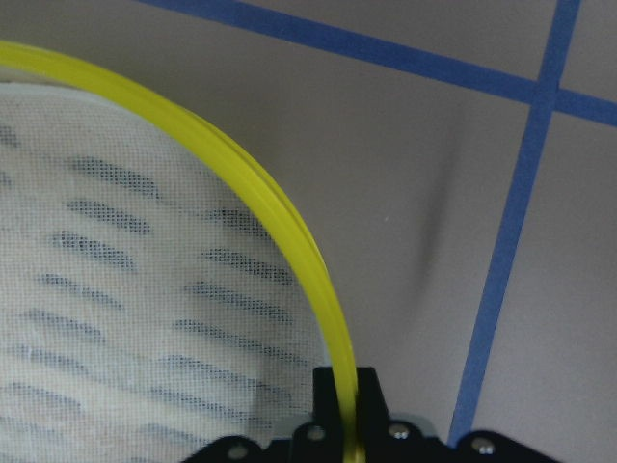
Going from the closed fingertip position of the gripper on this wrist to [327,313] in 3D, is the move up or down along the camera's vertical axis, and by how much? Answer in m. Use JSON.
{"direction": "up", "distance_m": 0.035}

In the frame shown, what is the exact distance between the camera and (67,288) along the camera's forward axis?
0.16 metres

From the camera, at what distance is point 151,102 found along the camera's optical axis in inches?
4.75

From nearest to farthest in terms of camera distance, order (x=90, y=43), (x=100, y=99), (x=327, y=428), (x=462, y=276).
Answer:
(x=327, y=428) → (x=100, y=99) → (x=90, y=43) → (x=462, y=276)

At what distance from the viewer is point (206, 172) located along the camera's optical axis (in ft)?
0.51

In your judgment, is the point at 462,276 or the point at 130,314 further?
the point at 462,276

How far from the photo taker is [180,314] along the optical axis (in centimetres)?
17.1

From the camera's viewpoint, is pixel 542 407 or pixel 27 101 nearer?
pixel 27 101

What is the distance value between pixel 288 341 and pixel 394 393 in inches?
2.27

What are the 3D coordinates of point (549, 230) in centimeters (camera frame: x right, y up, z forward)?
(10.0, -0.1, 18.9)

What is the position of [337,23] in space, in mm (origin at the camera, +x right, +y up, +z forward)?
(9, 80, 173)

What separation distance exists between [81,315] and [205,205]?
0.06 meters

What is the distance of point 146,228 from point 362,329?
0.315 ft

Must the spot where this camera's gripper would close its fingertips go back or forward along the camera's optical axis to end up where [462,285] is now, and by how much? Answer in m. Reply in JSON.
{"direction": "forward", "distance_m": 0.030}

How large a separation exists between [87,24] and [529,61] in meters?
0.17

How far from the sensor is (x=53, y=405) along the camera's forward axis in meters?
0.17

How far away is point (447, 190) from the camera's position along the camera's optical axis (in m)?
0.18

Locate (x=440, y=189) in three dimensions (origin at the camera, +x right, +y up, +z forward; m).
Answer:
(0.052, 0.016, 0.184)

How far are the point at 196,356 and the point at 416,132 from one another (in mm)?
124

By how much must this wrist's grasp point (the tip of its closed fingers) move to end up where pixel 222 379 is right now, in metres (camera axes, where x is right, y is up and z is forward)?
(-0.046, 0.002, 0.011)

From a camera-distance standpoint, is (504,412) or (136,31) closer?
(136,31)

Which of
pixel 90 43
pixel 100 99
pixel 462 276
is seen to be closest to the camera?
pixel 100 99

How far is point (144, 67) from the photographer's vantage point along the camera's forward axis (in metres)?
0.17

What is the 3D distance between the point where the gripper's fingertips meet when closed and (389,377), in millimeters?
40

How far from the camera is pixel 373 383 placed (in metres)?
0.14

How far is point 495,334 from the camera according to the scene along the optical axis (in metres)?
0.20

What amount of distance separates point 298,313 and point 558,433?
0.451ft
